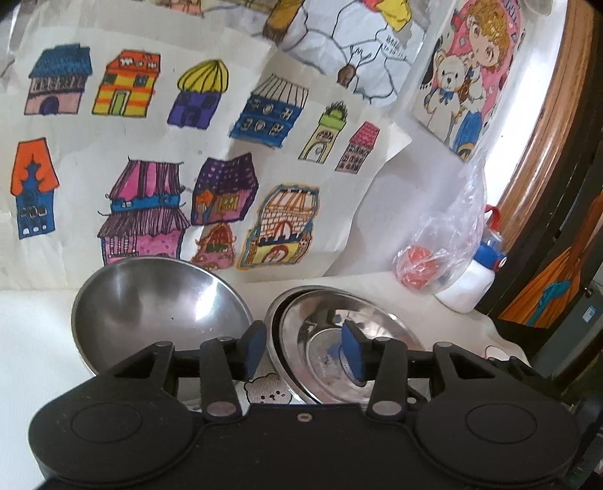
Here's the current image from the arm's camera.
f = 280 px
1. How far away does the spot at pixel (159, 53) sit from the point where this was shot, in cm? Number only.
12.9
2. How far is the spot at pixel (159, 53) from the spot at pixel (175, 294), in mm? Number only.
177
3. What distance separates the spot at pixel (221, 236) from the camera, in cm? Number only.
25.4
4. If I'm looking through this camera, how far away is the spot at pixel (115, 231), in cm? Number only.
19.1
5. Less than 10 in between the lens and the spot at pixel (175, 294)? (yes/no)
Yes.
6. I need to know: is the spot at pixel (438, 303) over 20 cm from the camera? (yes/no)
Yes.
